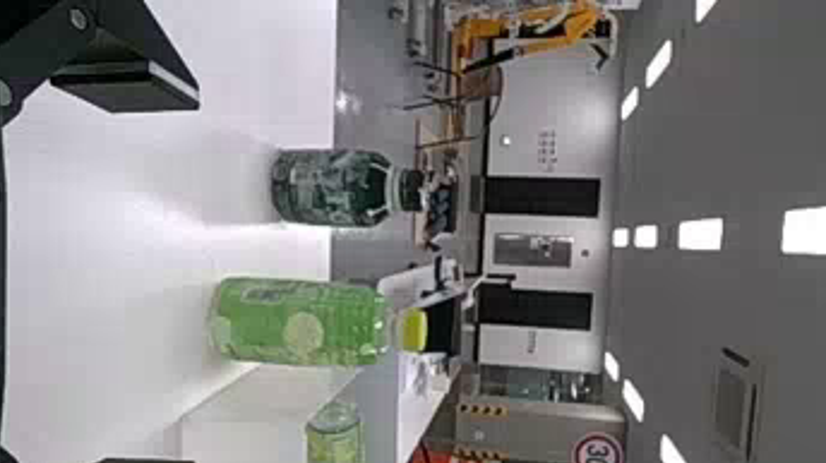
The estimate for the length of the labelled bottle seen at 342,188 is 127 mm.
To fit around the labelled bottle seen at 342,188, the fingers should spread 63 mm.
